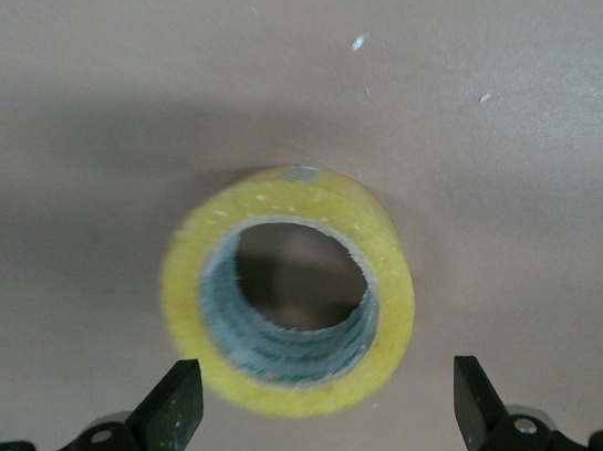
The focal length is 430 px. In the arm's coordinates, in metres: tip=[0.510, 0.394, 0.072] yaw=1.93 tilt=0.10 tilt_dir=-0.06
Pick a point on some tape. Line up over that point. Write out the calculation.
Tape: pixel (291, 305)
Spot straight below the gripper: (340, 296)
Gap right in the picture ≈ -0.026 m
Gap up in the picture ≈ -0.005 m
Picture right, in the arm's axes = (cos(yaw), sin(yaw)) = (cos(1.93), sin(1.93)) = (-0.352, 0.936)
Picture up, in the arm's axes = (-sin(yaw), cos(yaw)) = (-0.936, -0.352)
Move = gap right × picture right + gap up × picture up = -0.026 × (-0.352, 0.936) + (-0.005) × (-0.936, -0.352) = (0.014, -0.023) m
Target = tip + move = (0.510, 0.394) + (0.014, -0.023) = (0.524, 0.371) m
Distance to move = √(0.014² + (-0.023)²) = 0.027 m
Lined up already (within 0.02 m)? 0.027 ≥ 0.02, so no
